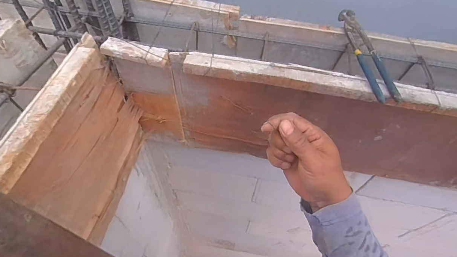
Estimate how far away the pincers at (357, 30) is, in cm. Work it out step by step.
Edge pixels: (344, 9), (396, 102)
Real span: about 19.2 cm
Span in pixels = sqrt((396 - 344)^2 + (102 - 9)^2) = 107 px
Focal length: about 260 px
Depth = focal length * real span / span in pixels = 260 * 19.2 / 107 = 46.7 cm
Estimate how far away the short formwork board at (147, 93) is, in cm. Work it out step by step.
Edge pixels: (127, 41), (183, 140)
Real span: about 24.1 cm
Span in pixels = sqrt((183 - 127)^2 + (140 - 41)^2) = 114 px
Depth = focal length * real span / span in pixels = 260 * 24.1 / 114 = 55.0 cm
